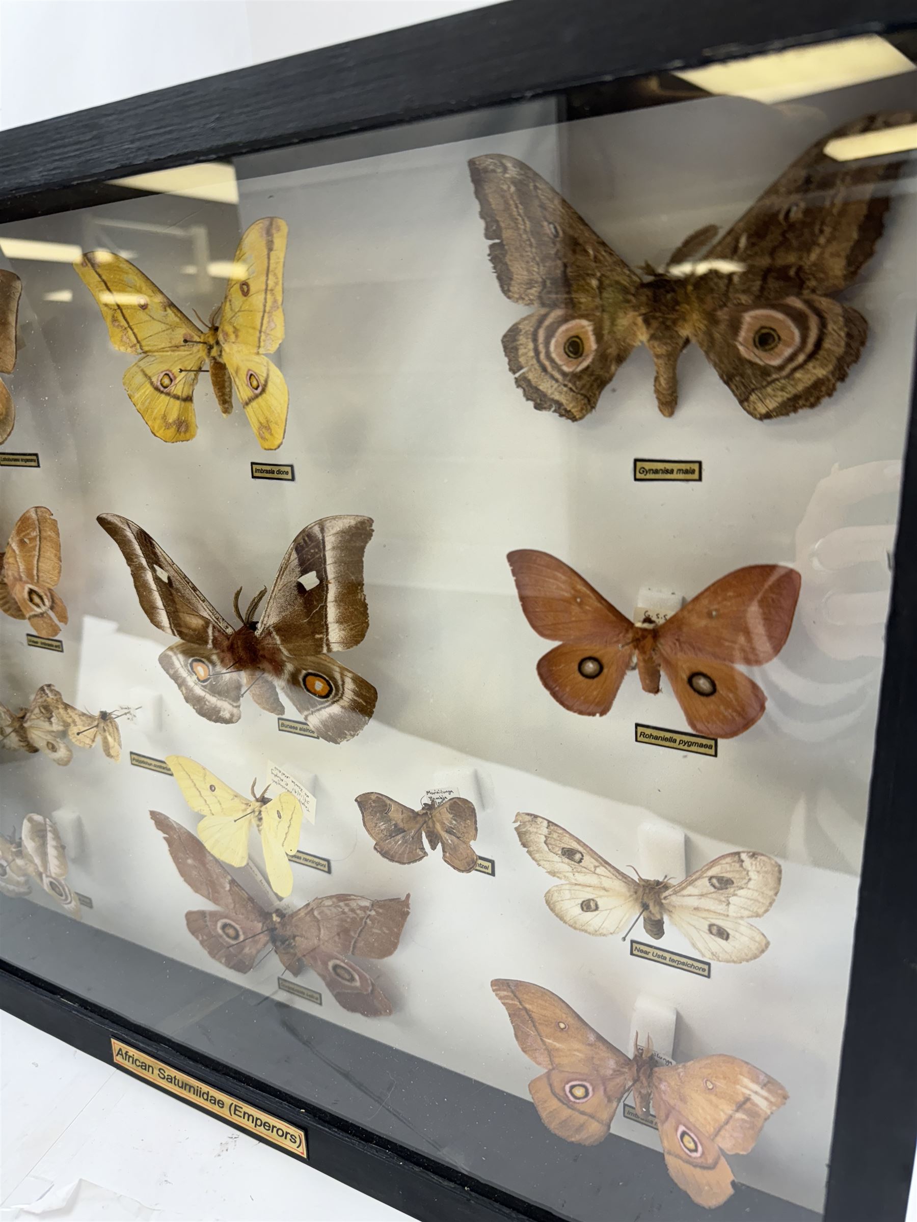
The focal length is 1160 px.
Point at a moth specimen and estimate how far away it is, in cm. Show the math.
Position in the image: (659, 1092)
Opposite edges: (490, 985), (752, 1144)
Size in the image = sqrt((752 - 490)**2 + (1144 - 985)**2) = 306 px
Real size ~ 9.6 cm
Depth = focal length * real size / size in the image = 1160 * 9.6 / 306 = 36.4 cm
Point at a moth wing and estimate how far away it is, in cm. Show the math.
Position in the image: (566, 1063)
Opposite edges: (516, 980), (607, 1135)
Size in the image = sqrt((607 - 516)**2 + (1135 - 980)**2) = 180 px
Real size ~ 5.8 cm
Depth = focal length * real size / size in the image = 1160 * 5.8 / 180 = 37.4 cm
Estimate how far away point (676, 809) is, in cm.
33.5
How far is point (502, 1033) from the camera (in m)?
0.390
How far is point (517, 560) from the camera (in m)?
0.336
